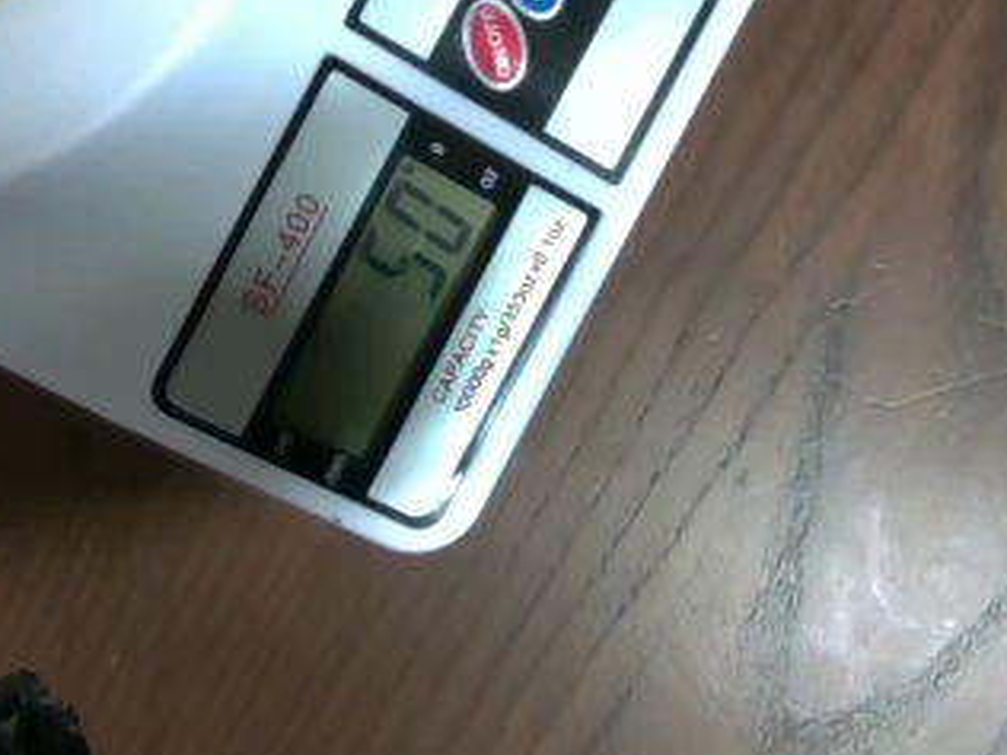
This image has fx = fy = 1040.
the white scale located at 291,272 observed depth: 18.0 cm
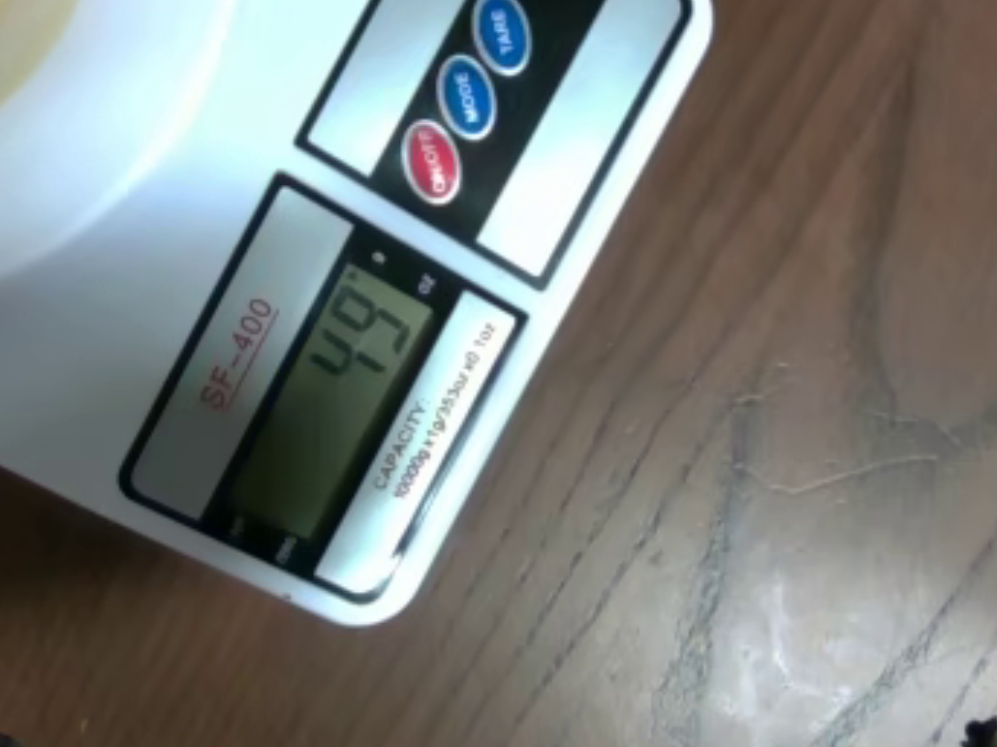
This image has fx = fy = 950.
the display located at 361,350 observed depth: 18.5 cm
